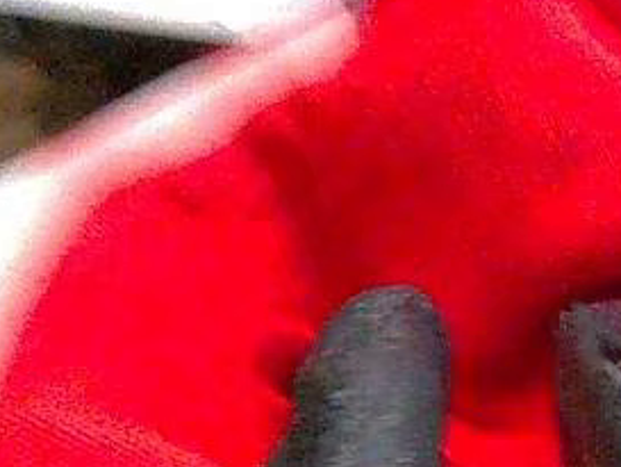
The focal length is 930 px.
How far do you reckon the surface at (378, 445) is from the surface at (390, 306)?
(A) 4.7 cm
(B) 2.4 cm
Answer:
(B) 2.4 cm
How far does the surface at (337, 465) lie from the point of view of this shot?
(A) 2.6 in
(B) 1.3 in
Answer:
(A) 2.6 in
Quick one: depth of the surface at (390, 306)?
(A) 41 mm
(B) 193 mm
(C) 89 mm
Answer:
(C) 89 mm
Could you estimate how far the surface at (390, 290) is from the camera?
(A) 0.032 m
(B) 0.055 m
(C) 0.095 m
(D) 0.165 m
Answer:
(C) 0.095 m
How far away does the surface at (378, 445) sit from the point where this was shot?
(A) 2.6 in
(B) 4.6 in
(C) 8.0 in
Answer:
(A) 2.6 in
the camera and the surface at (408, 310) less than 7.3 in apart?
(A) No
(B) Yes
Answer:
(B) Yes
